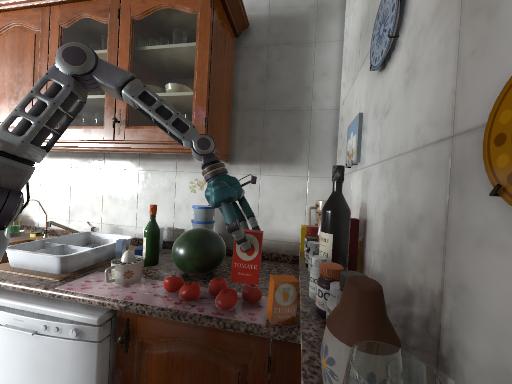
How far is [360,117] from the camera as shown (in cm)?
71.2

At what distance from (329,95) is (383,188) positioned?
0.85m

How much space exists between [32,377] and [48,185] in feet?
4.21

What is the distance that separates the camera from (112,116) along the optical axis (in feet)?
3.42

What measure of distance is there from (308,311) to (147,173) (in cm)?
127.3

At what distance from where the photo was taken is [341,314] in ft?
0.97

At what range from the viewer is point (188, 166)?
1.34 m

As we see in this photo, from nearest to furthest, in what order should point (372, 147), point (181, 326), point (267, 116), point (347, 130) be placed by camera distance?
point (372, 147), point (181, 326), point (347, 130), point (267, 116)

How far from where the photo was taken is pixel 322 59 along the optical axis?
1188 mm

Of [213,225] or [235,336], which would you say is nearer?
[235,336]

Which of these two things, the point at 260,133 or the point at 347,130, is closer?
the point at 347,130

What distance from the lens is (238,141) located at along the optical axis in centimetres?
128.0

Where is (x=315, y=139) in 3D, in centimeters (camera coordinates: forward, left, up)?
(119.6, -32.9, 29.0)

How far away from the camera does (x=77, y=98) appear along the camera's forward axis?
2.238ft

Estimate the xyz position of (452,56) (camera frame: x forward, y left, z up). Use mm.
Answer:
(296, -269, 186)

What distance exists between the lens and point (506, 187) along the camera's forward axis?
0.19m

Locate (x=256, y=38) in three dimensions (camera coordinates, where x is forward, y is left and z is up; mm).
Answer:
(1258, -3, 893)

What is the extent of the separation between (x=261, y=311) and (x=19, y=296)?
0.90m

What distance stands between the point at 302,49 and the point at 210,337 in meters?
1.42

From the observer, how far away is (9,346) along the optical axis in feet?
2.47

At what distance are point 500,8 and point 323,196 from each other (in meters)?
0.99

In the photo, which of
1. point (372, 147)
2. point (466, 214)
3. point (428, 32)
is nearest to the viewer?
point (466, 214)

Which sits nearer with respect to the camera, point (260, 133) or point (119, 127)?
point (119, 127)
